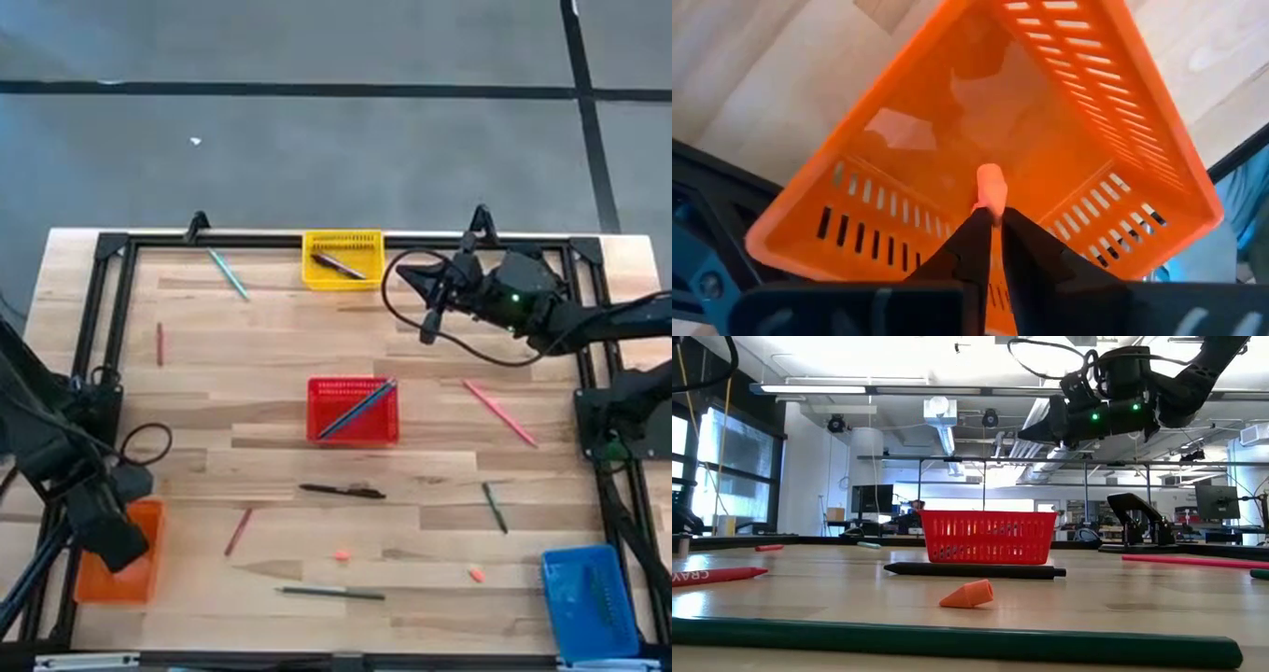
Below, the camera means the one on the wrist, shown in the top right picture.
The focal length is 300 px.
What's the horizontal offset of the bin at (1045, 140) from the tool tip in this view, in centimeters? 3 cm to the right
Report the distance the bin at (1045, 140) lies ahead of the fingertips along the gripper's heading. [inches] around 2 in
